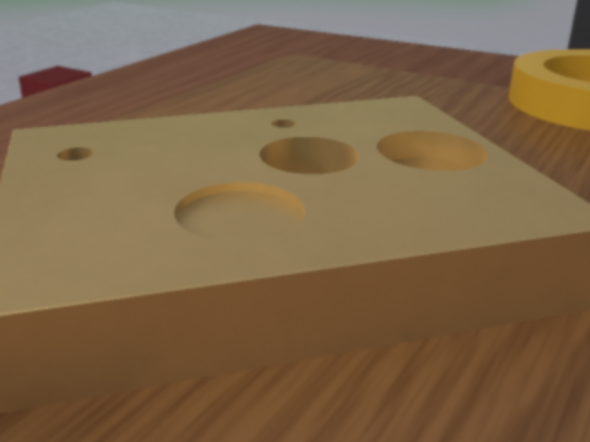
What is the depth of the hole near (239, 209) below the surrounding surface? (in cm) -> approximately 0.4 centimeters
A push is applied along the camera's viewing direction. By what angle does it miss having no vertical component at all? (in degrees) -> approximately 28 deg
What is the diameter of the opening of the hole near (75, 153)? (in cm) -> approximately 1.5 centimeters
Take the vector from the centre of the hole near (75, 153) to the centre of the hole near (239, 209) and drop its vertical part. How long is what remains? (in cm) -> approximately 8.6 centimeters
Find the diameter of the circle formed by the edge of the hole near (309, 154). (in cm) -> approximately 4.1 centimeters
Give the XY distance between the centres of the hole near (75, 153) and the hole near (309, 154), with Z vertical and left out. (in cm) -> approximately 9.6 centimeters
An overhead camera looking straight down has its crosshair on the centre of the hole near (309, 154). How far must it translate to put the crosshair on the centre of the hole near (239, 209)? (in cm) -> approximately 5.7 centimeters
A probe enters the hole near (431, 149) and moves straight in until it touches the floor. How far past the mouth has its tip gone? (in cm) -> approximately 1.3 centimeters
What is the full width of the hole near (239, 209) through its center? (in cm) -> approximately 4.5 centimeters
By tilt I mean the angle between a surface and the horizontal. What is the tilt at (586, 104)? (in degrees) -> approximately 90 deg
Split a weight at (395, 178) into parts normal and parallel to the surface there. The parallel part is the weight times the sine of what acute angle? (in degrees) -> approximately 0 deg
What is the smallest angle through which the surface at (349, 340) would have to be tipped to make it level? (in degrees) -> approximately 90 deg
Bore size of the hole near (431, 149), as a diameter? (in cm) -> approximately 4.5 centimeters
